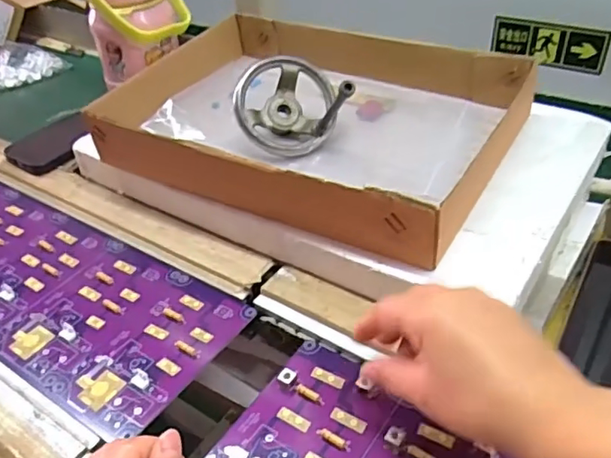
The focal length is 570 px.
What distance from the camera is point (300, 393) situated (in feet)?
1.249

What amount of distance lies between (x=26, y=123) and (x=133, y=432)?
0.556 m

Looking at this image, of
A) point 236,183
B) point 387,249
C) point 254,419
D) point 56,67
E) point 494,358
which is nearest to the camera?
point 494,358

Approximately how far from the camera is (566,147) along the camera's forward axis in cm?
51.5

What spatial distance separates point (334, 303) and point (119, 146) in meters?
0.245

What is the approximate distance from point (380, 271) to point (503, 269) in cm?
8.6

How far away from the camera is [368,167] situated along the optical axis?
20.34 inches

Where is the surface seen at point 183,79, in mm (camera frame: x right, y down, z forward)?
(-130, -158, 615)

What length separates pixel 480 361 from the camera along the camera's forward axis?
269 mm

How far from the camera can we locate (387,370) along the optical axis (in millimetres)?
326

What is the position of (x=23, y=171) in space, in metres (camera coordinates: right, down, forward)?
(-0.305, -0.062, 0.618)

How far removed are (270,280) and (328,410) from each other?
123 millimetres

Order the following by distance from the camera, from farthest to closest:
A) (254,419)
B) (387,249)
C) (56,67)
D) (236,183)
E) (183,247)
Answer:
(56,67) > (183,247) > (236,183) > (387,249) > (254,419)

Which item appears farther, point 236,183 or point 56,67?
point 56,67

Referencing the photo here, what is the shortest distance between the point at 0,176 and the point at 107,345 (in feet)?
0.999

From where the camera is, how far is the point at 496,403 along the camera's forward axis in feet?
0.847

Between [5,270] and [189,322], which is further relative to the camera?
[5,270]

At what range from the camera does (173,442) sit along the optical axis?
0.293 meters

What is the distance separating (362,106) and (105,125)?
245 mm

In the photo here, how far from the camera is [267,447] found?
0.354 metres

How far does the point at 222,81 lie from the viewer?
0.629 m

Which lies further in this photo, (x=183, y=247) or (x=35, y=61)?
(x=35, y=61)

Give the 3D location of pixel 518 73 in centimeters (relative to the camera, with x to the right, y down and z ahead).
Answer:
(19.8, -14.4, 53.9)
